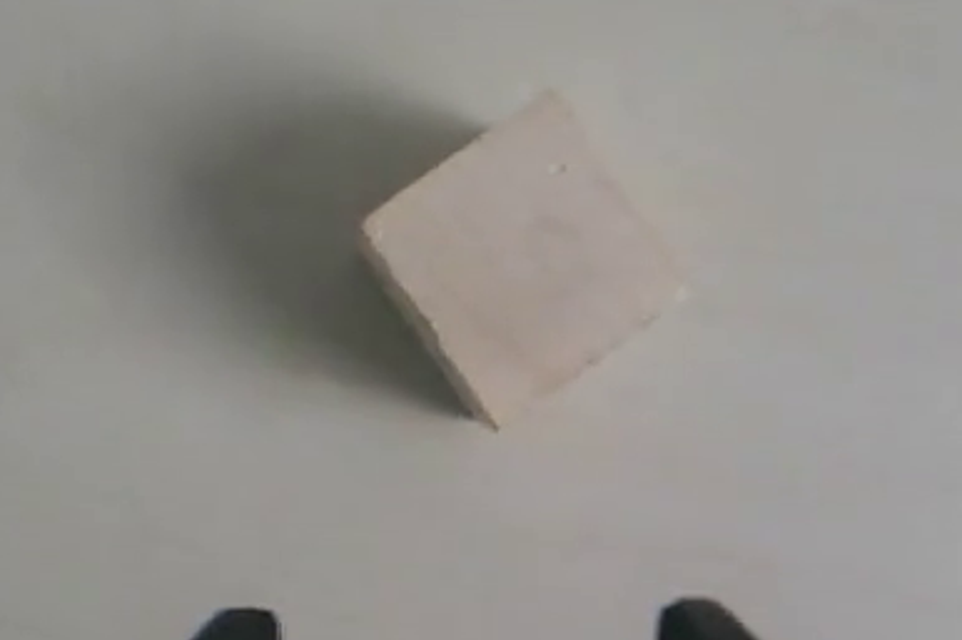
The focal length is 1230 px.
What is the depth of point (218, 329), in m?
0.234
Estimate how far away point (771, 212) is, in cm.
24.2
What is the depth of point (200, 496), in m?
0.233
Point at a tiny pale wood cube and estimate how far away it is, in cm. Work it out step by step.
Position in the image: (517, 255)
Opposite edges: (419, 332), (622, 192)
Span in the image = sqrt((622 - 419)^2 + (332 - 192)^2) = 247 px
Actual span ≈ 4.0 cm
Depth = focal length * actual span / span in the image = 1230 * 4.0 / 247 = 19.9 cm
